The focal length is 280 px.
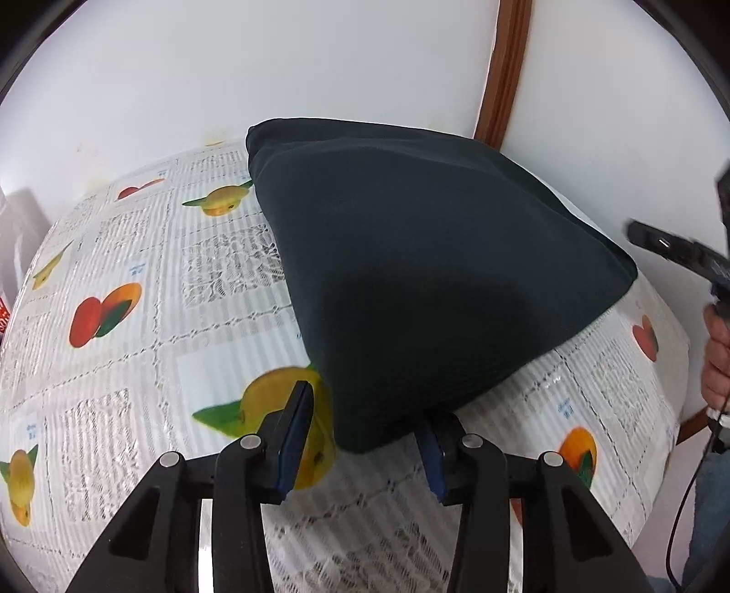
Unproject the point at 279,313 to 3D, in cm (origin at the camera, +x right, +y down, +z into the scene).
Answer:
(-4.7, -0.2, 16.6)

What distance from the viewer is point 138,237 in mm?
204

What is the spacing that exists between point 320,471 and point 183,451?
2.74 inches

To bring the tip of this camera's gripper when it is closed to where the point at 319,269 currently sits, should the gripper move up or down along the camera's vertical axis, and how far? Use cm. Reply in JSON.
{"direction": "up", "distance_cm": 5.7}

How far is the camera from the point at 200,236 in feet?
0.682

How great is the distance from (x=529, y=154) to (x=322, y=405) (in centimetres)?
72.0

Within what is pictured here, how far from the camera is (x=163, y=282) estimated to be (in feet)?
0.565

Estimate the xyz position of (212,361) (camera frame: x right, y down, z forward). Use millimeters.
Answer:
(-81, 25, 139)

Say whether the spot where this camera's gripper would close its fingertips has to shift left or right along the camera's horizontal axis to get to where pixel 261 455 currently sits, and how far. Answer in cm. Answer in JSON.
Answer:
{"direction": "left", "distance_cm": 2.8}

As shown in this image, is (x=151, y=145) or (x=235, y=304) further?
(x=151, y=145)

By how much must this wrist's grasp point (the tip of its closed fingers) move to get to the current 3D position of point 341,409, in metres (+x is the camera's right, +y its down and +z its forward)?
(-0.006, 0.000, -0.030)

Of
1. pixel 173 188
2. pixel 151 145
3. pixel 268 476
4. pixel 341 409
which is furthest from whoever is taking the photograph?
pixel 151 145

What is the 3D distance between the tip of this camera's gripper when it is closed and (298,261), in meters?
0.070

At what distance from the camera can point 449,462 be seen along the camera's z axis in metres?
0.072

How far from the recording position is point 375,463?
11.5cm

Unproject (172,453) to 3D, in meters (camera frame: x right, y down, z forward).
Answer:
(-0.058, 0.043, 0.066)

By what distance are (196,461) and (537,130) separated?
0.778 metres

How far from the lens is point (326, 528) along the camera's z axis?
94mm

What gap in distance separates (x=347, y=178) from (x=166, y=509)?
0.196m

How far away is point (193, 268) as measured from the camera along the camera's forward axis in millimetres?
182

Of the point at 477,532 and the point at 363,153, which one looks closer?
the point at 477,532

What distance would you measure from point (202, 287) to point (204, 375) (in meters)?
0.069

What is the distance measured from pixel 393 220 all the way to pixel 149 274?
188 millimetres

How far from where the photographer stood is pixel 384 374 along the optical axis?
0.332ft

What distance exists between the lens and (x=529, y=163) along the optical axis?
51.6 cm

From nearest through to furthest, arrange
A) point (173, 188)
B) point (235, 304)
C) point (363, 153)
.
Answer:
point (235, 304), point (363, 153), point (173, 188)

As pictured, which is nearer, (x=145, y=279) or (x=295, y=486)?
(x=295, y=486)
